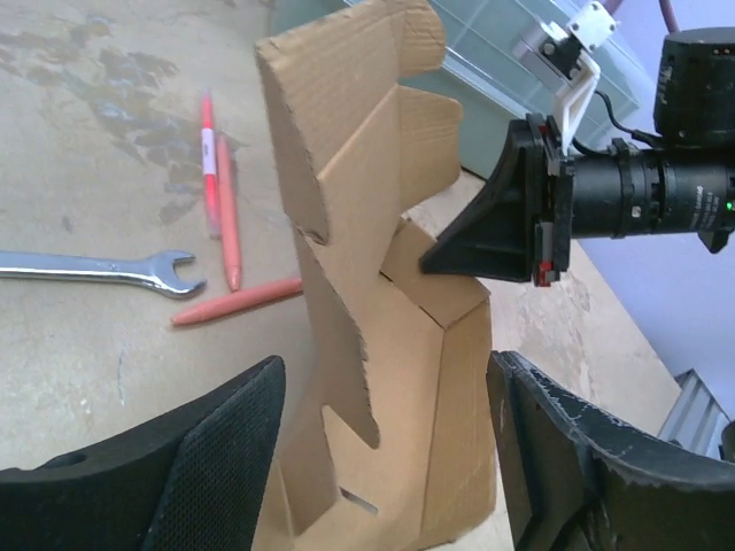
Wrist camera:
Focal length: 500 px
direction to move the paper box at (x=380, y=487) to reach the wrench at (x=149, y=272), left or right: left
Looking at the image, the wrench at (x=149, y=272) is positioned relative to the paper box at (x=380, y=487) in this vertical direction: up.
